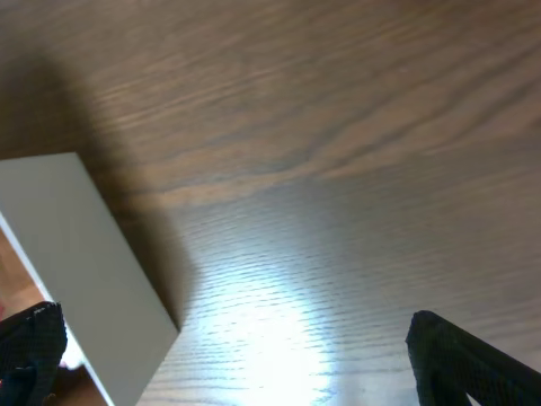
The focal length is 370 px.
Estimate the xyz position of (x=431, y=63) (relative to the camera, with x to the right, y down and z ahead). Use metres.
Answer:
(0.108, -0.095, 0.259)

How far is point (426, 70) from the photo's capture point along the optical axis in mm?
260

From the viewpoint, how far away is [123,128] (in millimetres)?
289

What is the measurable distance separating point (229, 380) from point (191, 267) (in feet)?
0.358

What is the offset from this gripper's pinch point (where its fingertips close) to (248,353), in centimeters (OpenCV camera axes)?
(-1.0, 9.6, 22.2)

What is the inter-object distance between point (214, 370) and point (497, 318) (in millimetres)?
230

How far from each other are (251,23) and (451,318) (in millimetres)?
266

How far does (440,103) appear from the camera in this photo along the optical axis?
26.3 cm

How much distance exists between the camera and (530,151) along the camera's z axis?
26.3 cm

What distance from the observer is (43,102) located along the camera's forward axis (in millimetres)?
292

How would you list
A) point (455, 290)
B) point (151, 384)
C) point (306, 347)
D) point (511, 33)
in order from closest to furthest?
point (511, 33) → point (455, 290) → point (306, 347) → point (151, 384)

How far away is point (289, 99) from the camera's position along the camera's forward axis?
0.894 ft

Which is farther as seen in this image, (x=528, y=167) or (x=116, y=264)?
(x=116, y=264)

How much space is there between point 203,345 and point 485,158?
0.265m

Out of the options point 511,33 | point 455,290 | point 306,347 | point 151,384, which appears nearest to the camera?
point 511,33

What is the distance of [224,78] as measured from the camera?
0.274 metres

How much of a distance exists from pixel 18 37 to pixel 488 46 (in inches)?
14.01

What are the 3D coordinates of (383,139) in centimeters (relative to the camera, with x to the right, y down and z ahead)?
(8.0, -4.6, 27.1)

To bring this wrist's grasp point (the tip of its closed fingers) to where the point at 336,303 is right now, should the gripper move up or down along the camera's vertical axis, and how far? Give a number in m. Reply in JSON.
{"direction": "down", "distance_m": 0.046}

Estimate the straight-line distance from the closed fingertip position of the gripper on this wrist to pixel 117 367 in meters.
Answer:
0.199

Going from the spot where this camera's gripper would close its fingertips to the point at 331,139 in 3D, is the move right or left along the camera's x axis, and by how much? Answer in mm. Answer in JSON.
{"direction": "right", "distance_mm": 54}

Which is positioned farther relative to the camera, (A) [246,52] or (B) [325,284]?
(B) [325,284]

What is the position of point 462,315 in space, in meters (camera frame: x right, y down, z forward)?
(0.143, 0.084, 0.290)

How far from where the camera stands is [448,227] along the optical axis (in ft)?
0.914

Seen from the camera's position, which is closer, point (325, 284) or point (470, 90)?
point (470, 90)

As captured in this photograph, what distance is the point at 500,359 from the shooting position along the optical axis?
75 millimetres

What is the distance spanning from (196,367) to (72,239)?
6.25 inches
